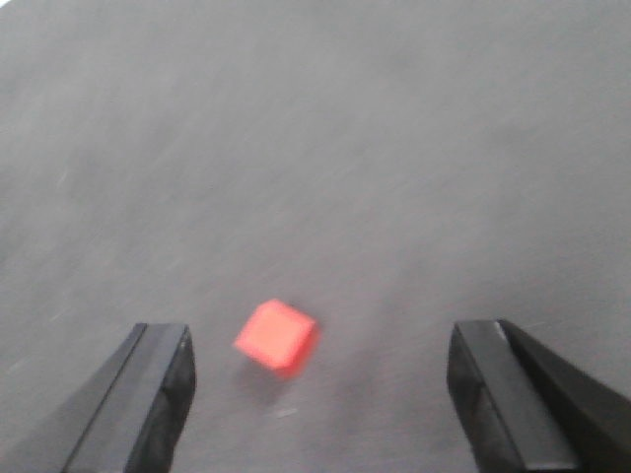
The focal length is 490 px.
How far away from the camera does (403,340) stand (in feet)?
1.113

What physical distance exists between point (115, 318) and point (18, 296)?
0.316ft

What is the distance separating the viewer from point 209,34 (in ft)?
1.800

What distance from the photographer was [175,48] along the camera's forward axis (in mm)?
545

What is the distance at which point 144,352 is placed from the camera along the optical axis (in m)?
0.103

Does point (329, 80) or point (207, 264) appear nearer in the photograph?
point (207, 264)

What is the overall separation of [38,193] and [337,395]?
1.119 feet

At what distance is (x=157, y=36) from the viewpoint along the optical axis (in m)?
0.561

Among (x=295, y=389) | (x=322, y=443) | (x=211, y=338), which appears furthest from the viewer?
(x=211, y=338)

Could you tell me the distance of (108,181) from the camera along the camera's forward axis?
46.0 cm

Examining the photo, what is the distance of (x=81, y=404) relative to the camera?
0.087 metres

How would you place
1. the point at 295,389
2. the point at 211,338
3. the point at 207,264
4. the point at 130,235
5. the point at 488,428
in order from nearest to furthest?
the point at 488,428 < the point at 295,389 < the point at 211,338 < the point at 207,264 < the point at 130,235

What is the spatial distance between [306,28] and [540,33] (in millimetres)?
235

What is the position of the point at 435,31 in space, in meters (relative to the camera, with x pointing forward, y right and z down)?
(0.495, 0.121, -0.190)

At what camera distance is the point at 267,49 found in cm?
52.0

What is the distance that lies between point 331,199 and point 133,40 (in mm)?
331

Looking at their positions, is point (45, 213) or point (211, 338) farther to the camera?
point (45, 213)

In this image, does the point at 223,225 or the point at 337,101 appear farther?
the point at 337,101

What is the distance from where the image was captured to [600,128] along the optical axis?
0.404 metres

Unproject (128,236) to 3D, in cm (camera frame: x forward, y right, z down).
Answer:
(42.4, -16.2, 1.4)

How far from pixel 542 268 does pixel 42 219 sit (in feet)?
1.395

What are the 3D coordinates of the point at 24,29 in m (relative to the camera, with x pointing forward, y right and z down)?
(0.615, -0.365, -0.239)

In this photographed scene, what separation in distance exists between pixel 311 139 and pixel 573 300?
248 mm
